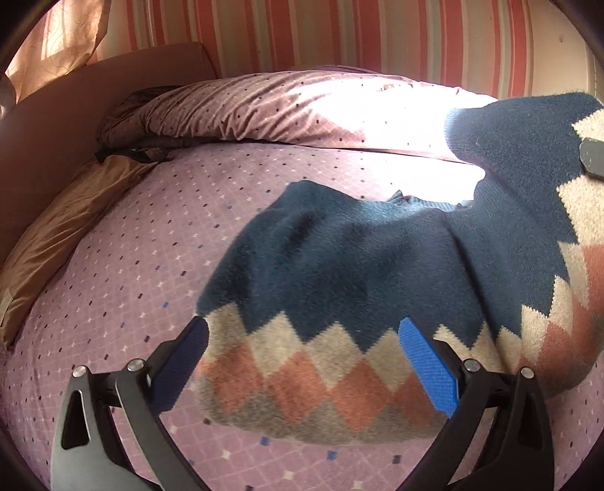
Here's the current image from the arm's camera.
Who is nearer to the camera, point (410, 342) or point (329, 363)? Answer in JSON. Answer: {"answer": "point (410, 342)"}
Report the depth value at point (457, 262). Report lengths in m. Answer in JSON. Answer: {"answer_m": 0.206}
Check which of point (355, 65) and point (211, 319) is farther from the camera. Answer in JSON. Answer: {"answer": "point (355, 65)"}
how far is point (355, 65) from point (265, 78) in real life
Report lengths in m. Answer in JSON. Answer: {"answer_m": 0.905}
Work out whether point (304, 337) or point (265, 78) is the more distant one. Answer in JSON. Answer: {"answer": "point (265, 78)"}
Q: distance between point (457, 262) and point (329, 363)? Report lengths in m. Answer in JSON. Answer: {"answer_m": 0.167}
